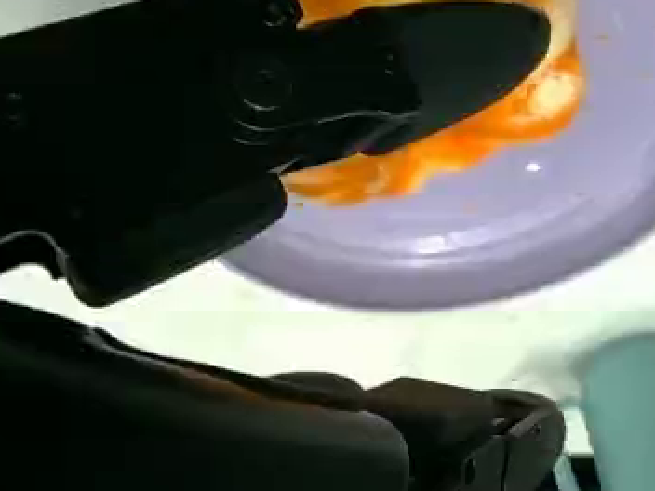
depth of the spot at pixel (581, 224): 283 mm
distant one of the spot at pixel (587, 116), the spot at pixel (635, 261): the spot at pixel (635, 261)
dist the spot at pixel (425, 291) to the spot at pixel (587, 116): 98 mm
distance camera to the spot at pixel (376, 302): 300 mm
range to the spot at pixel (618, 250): 278 mm
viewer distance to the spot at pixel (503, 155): 266 mm
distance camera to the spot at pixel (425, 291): 303 mm
